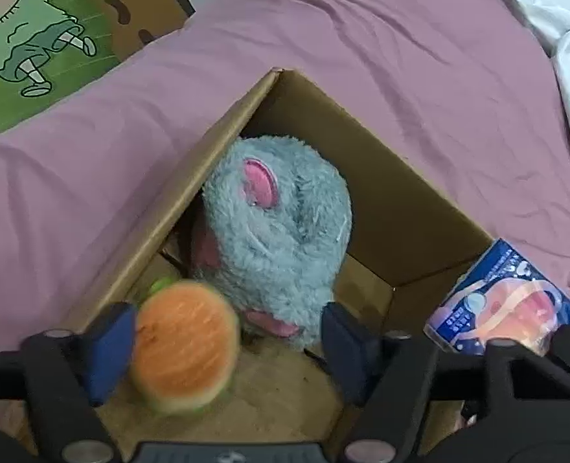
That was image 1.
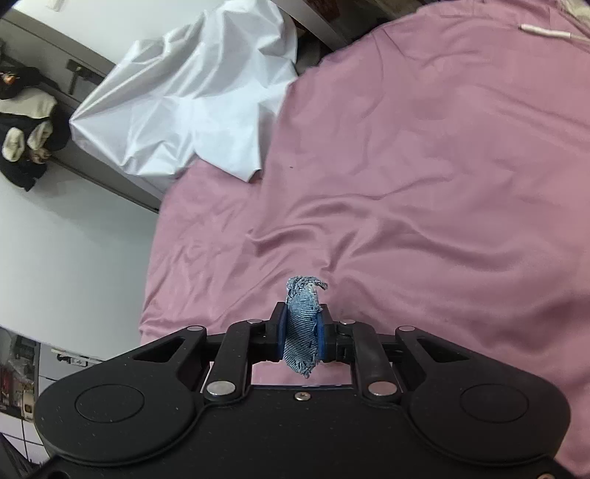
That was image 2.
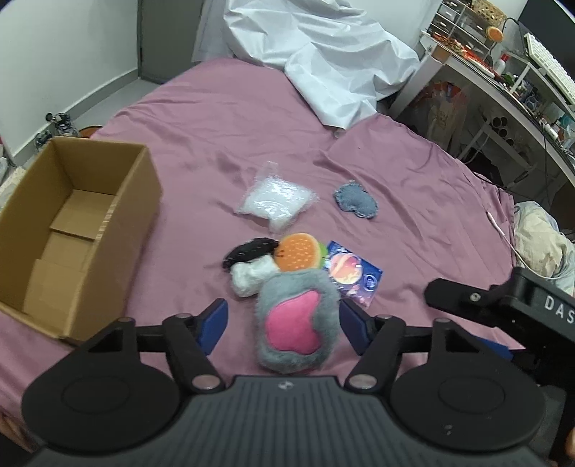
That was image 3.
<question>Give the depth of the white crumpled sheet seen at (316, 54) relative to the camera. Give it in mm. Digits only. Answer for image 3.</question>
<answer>548</answer>
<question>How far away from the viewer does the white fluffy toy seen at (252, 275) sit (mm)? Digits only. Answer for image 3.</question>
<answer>230</answer>
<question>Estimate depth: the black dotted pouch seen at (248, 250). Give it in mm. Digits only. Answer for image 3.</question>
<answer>243</answer>
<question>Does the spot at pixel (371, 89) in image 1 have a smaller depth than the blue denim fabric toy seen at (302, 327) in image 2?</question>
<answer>no</answer>
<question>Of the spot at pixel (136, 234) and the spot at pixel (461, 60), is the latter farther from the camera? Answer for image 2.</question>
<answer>no</answer>
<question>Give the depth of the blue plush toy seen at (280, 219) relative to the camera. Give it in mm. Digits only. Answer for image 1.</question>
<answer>212</answer>
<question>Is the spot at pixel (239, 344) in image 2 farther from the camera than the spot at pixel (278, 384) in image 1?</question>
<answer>no</answer>
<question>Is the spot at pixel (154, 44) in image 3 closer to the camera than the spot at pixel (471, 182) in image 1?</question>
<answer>no</answer>
